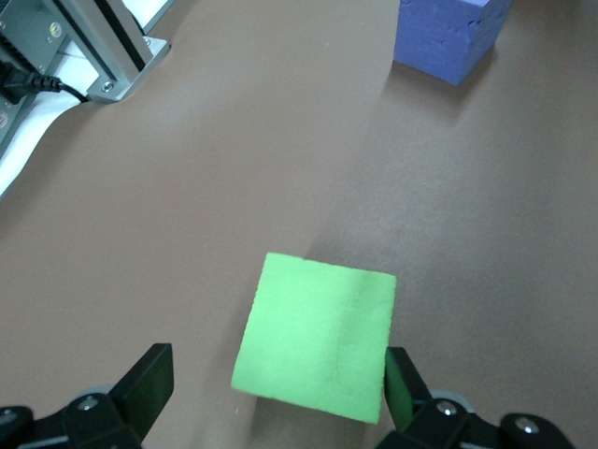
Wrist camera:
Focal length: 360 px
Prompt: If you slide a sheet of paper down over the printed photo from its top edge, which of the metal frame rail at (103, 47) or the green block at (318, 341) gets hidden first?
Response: the metal frame rail

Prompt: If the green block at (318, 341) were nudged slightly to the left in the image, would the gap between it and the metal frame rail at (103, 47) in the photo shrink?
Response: yes

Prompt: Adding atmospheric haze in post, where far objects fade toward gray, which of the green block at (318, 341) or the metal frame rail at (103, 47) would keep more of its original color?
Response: the green block

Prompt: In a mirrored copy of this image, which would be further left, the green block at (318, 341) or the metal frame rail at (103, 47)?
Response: the green block

